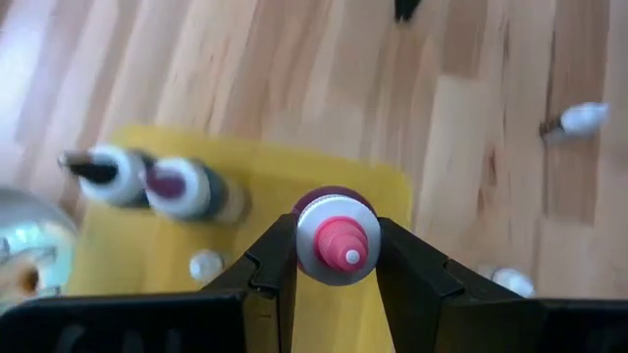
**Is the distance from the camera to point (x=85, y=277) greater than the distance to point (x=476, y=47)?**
No

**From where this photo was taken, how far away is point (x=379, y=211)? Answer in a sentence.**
The estimated depth of point (x=379, y=211) from the camera is 9.6 inches.

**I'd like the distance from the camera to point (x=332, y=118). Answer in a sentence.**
The camera sees point (x=332, y=118) at a depth of 10.2 inches.

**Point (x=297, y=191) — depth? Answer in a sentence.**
The camera sees point (x=297, y=191) at a depth of 9.8 inches.

